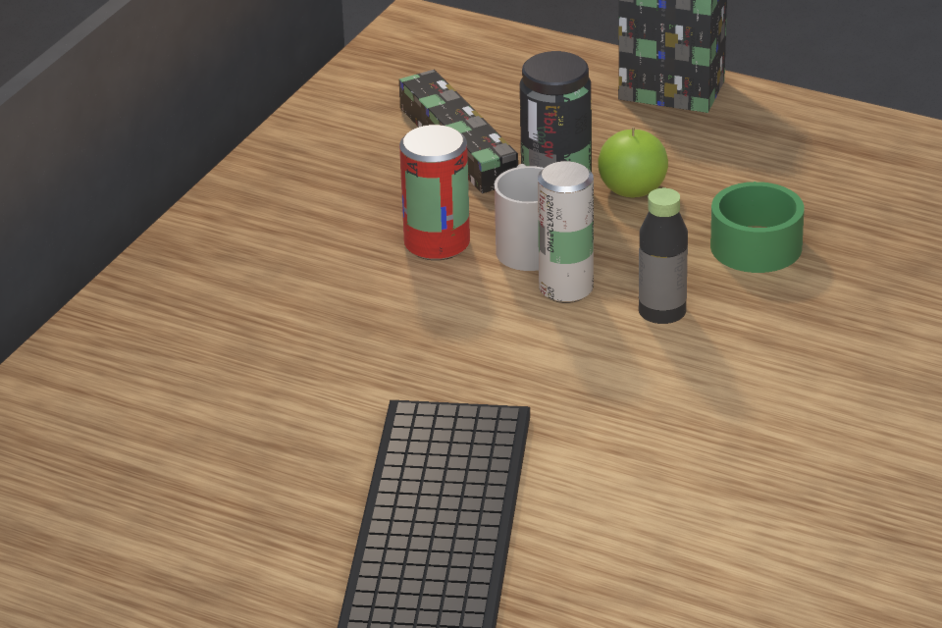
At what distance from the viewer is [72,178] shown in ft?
9.50

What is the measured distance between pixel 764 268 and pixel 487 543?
19.96 inches

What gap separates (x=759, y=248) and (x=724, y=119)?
29.3 centimetres

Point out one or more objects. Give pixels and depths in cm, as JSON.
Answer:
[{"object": "jar", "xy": [555, 110], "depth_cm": 281.8}]

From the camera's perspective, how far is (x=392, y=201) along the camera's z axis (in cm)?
291.5

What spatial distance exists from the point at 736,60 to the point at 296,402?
1.95m

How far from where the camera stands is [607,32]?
4518 millimetres

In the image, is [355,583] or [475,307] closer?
[355,583]

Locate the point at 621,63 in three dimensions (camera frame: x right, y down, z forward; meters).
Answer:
(0.161, -0.268, 3.042)

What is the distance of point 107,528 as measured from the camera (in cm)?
249.5

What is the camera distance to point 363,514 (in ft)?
8.14

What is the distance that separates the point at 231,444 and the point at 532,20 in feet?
6.83

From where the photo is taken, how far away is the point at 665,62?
3023mm

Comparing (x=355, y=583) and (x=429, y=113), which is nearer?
(x=355, y=583)

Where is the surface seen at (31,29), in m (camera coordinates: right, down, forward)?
(-0.706, -0.457, 4.574)

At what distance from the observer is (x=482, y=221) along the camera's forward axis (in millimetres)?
2881

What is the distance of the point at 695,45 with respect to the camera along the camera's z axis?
3000 mm

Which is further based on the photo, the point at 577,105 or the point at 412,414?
the point at 577,105
